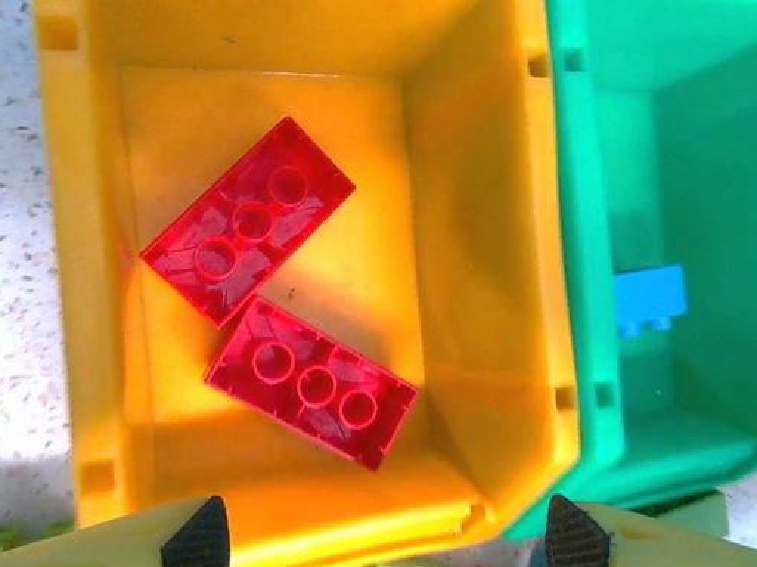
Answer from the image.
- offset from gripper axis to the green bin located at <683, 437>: right 12 centimetres and down 7 centimetres
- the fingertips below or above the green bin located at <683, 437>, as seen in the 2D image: below
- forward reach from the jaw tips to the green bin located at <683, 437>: 11 centimetres
